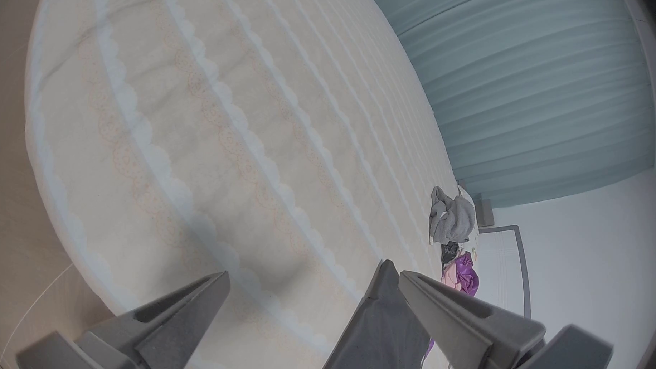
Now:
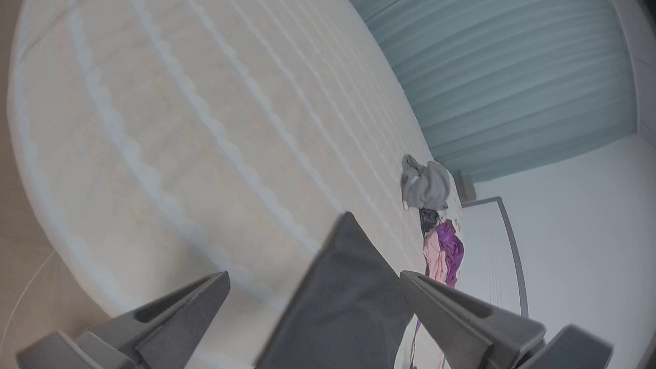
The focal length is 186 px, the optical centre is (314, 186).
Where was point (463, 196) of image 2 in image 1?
[481, 222]
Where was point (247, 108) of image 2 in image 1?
[313, 168]
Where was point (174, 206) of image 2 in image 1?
[253, 281]
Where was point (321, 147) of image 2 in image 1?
[371, 198]
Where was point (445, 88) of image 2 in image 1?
[473, 111]
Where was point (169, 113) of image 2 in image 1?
[242, 182]
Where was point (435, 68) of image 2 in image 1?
[464, 90]
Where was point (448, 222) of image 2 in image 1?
[467, 254]
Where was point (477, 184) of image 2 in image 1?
[496, 209]
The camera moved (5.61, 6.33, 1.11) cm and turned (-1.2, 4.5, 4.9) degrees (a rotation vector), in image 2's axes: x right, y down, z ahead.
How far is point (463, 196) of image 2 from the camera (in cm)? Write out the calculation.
Match in image 1: (481, 222)
Lens distortion: too large to triangulate
Estimated depth ≈ 132.0 cm
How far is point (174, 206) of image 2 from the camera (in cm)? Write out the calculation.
Match in image 1: (253, 281)
Lens distortion: too large to triangulate
Estimated depth ≈ 12.4 cm
